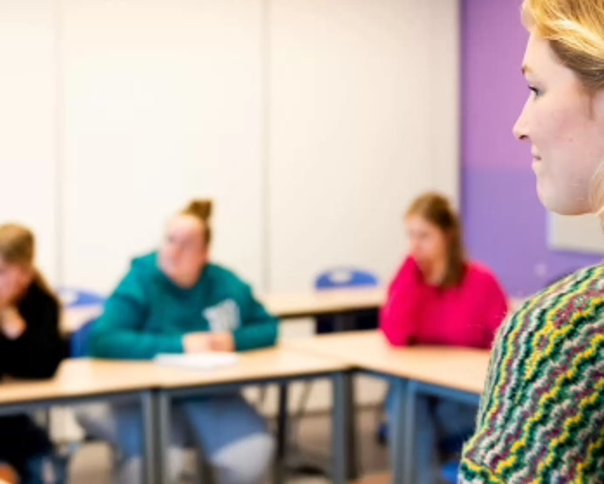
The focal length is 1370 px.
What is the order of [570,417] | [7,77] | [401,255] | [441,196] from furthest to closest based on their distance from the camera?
[401,255], [7,77], [441,196], [570,417]

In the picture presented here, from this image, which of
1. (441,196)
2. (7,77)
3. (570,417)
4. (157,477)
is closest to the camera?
(570,417)

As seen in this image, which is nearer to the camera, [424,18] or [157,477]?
[157,477]

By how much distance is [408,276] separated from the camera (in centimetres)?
485

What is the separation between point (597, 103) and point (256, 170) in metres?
5.96

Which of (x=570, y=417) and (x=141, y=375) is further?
(x=141, y=375)

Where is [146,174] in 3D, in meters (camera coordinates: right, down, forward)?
(-0.75, -0.33, 6.61)

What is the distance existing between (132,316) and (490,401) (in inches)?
151

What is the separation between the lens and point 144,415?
4.19 meters

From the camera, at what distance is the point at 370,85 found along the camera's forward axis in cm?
735

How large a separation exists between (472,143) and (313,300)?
2.10 metres

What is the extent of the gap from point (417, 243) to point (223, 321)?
0.74 meters

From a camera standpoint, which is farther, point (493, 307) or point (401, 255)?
point (401, 255)

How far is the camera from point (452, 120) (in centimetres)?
767

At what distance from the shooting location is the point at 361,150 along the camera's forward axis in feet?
24.1

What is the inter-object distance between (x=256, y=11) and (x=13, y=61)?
1333 mm

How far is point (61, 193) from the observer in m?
6.38

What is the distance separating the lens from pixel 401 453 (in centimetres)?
439

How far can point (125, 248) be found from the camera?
6567 millimetres

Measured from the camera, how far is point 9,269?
4282 mm

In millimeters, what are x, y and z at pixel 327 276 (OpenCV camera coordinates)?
(116, 160, 6346)

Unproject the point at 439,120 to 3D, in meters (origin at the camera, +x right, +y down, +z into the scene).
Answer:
(0.77, -0.68, 7.63)

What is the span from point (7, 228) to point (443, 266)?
5.07ft
